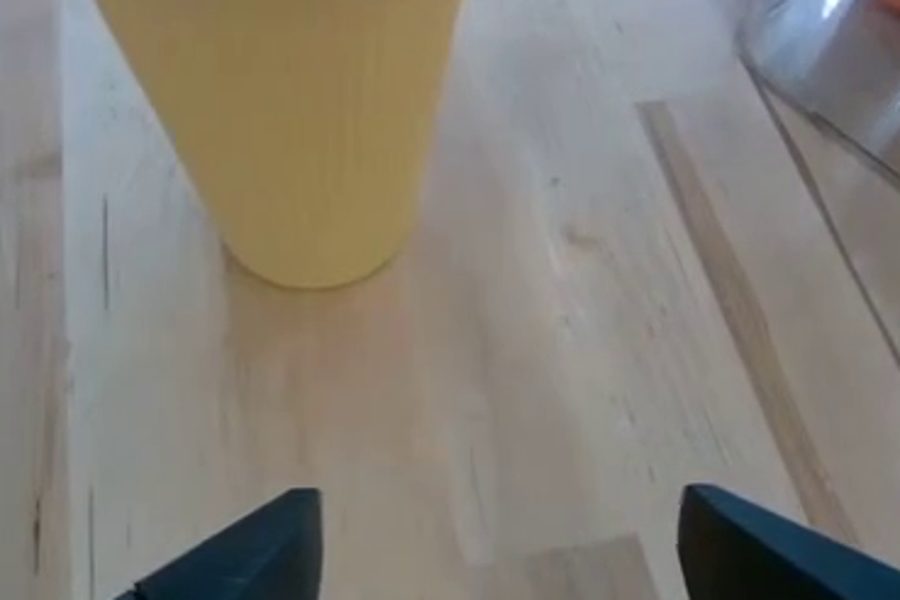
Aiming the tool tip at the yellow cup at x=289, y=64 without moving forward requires 3.8 centimetres to the left and 6.1 centimetres up.
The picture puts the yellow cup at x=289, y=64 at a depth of 13.6 centimetres.
